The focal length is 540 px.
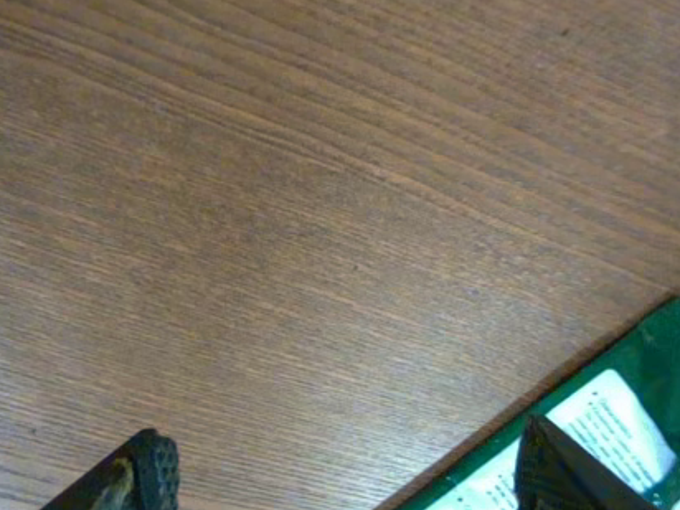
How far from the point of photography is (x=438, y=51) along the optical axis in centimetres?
18.6

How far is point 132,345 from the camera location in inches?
7.79

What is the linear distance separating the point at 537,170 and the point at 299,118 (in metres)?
0.089

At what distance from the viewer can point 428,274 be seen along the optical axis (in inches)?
8.02

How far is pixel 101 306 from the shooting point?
193 millimetres

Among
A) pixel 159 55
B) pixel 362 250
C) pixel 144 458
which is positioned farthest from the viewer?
pixel 362 250

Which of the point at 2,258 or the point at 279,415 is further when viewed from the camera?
the point at 279,415

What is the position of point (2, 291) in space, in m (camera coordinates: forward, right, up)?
(0.188, -0.121, -0.013)

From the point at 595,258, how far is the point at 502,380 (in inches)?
2.37

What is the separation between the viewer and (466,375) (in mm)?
215

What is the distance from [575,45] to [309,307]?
13.3 cm

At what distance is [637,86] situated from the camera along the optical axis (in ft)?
0.643

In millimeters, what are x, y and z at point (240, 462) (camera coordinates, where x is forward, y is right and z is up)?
(213, -40, -84)

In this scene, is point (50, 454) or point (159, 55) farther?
point (50, 454)

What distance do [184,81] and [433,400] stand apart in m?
0.152

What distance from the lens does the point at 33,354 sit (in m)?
0.194

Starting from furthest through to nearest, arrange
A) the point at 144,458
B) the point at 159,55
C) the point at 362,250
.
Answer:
the point at 362,250 → the point at 159,55 → the point at 144,458

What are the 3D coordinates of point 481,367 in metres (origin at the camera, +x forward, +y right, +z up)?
(0.215, 0.056, -0.045)

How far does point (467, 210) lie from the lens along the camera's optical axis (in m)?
0.200

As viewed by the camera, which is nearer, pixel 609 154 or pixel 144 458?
pixel 144 458

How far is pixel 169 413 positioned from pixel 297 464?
5.6 centimetres

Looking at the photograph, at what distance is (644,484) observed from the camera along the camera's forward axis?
222mm

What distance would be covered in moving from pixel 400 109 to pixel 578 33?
6.8cm
